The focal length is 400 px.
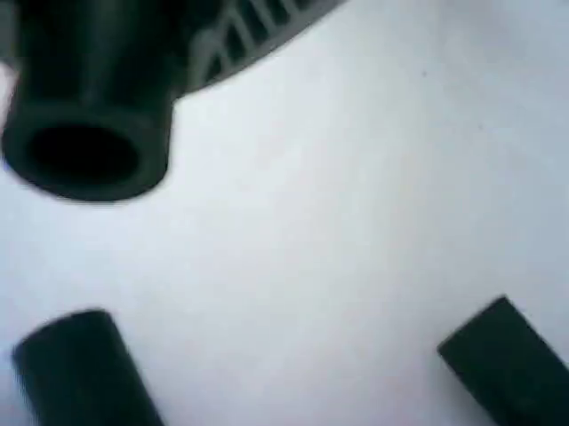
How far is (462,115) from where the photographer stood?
186mm

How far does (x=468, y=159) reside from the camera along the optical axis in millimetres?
195

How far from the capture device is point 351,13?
168 mm
